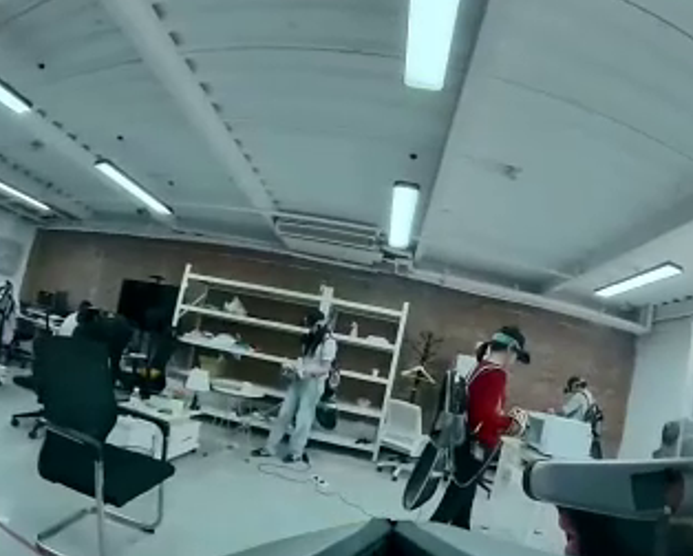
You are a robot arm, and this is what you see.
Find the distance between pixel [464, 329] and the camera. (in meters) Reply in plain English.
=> The photo places pixel [464, 329] at a depth of 4.2 m.
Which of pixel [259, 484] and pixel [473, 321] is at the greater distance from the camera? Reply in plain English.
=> As for pixel [259, 484] and pixel [473, 321], the farther away is pixel [473, 321].
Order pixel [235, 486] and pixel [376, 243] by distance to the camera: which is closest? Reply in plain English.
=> Of pixel [235, 486] and pixel [376, 243], nearest the camera position is pixel [235, 486].
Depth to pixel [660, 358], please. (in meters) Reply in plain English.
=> The photo places pixel [660, 358] at a depth of 3.3 m.
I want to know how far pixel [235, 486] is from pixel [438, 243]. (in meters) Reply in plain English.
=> The vector from pixel [235, 486] to pixel [438, 243] has a length of 3.3 m.
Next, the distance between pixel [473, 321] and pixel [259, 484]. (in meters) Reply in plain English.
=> Taking depth into account, pixel [473, 321] and pixel [259, 484] are 3.3 m apart.
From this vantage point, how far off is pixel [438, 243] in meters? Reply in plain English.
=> Pixel [438, 243] appears at a camera distance of 4.0 m.
